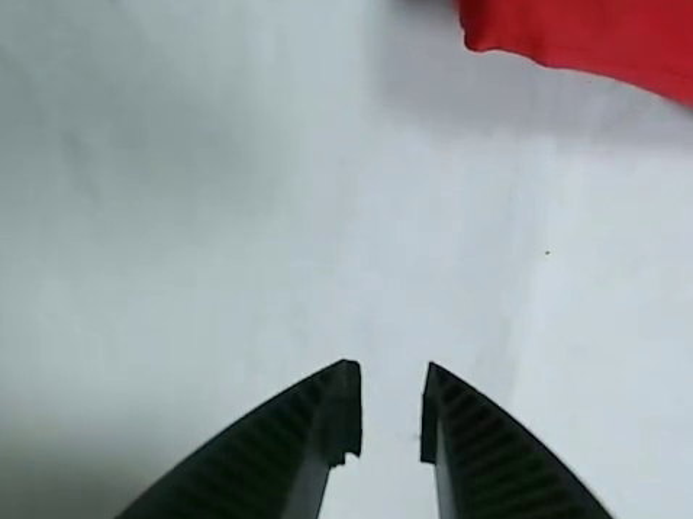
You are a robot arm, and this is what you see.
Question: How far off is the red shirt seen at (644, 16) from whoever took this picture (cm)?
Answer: Somewhere near 15 cm.

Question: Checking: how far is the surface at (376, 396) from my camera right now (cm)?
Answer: Depth: 21 cm.

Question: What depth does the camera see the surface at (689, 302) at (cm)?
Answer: The depth is 20 cm.

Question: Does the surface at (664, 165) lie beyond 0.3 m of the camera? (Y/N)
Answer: N

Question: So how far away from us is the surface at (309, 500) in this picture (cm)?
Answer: Depth: 11 cm.

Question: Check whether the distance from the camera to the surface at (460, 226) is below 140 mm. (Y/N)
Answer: N

